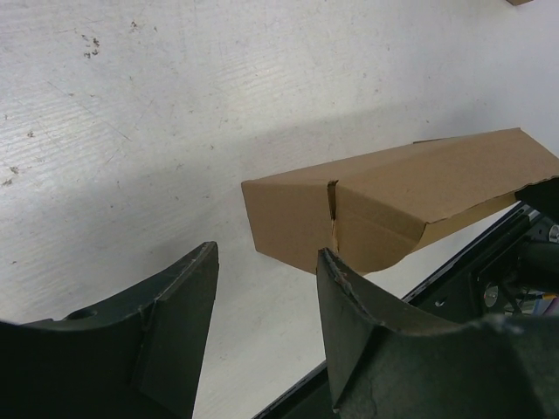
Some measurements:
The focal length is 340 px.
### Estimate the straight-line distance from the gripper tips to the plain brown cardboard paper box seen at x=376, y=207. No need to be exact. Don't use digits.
five centimetres

